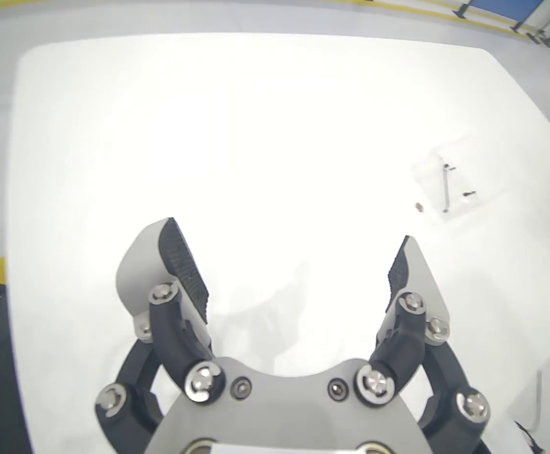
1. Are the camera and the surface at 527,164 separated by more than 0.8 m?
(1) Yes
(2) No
(2)
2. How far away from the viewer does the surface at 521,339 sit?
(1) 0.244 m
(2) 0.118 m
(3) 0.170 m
(1)
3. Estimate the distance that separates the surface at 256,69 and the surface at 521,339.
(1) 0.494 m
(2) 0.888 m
(1)
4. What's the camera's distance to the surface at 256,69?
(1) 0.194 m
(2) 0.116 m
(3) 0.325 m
(3)
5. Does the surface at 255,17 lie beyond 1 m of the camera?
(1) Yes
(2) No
(1)
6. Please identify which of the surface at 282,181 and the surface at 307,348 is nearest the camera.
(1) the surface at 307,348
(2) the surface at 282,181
(1)
